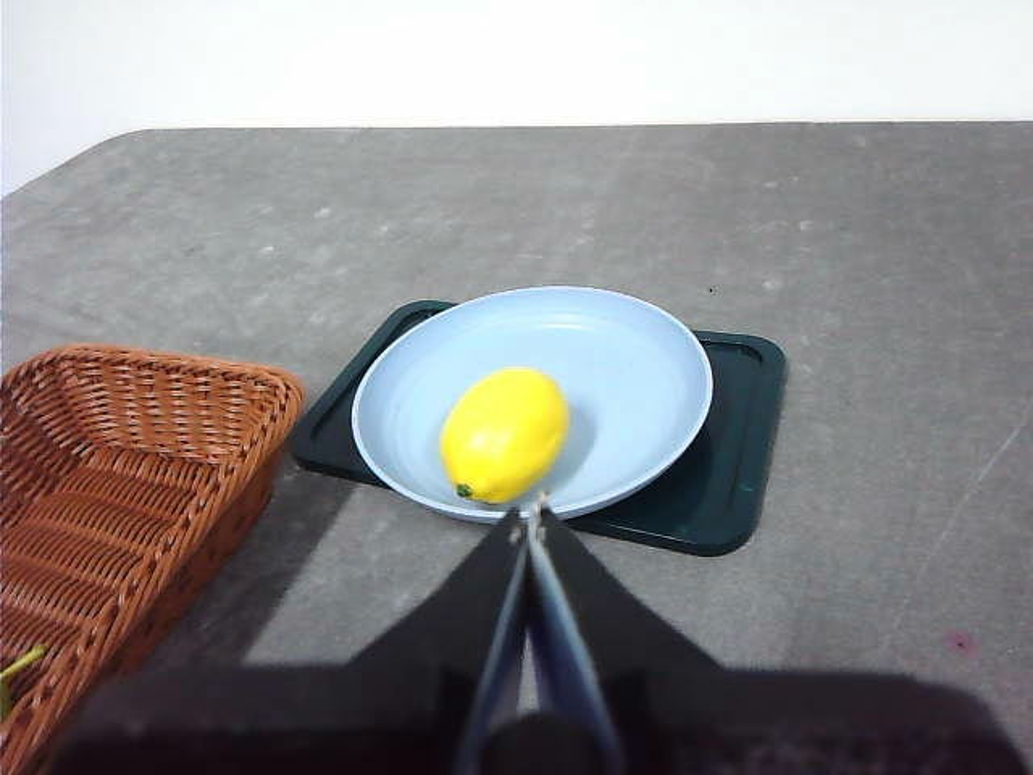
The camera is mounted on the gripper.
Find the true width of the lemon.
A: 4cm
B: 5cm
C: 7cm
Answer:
C
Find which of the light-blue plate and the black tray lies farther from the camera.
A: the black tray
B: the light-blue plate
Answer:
B
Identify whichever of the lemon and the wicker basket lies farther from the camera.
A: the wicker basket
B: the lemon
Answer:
A
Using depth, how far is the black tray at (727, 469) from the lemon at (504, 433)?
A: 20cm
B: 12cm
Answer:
B
